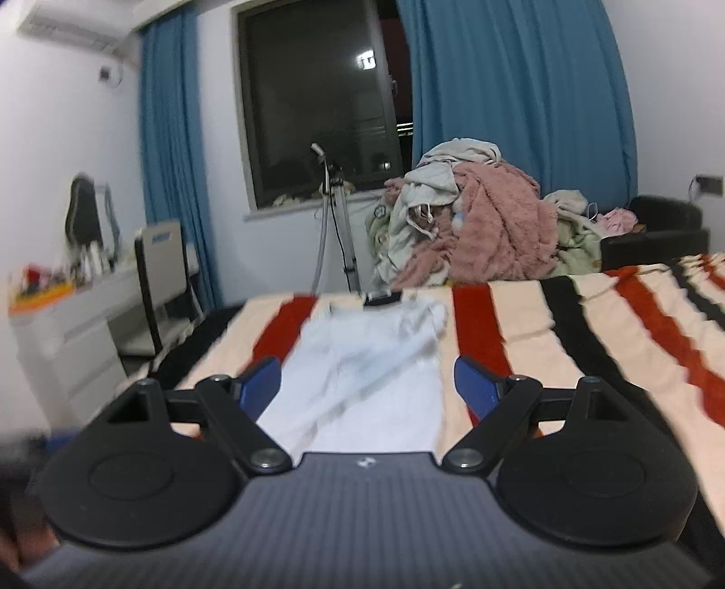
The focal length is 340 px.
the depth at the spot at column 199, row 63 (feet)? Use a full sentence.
The camera sees the spot at column 199, row 63 at a depth of 5.5 feet.

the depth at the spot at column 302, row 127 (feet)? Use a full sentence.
The camera sees the spot at column 302, row 127 at a depth of 6.1 feet.

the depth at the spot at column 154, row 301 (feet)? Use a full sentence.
The camera sees the spot at column 154, row 301 at a depth of 4.1 feet.

